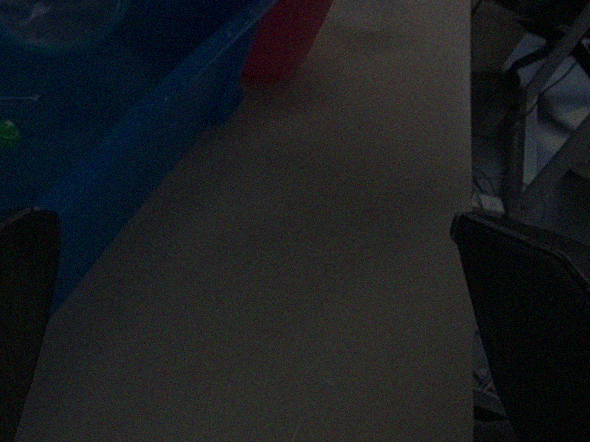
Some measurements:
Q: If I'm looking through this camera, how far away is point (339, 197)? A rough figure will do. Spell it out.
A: Thirty-two centimetres
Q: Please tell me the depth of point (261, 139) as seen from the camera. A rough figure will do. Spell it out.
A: Thirty-three centimetres
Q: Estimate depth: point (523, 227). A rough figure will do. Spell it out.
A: Nine centimetres
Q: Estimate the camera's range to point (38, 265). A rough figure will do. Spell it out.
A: Eight centimetres
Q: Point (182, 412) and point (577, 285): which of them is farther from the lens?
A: Point (182, 412)
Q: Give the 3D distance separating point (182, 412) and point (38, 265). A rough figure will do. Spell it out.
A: Thirteen centimetres
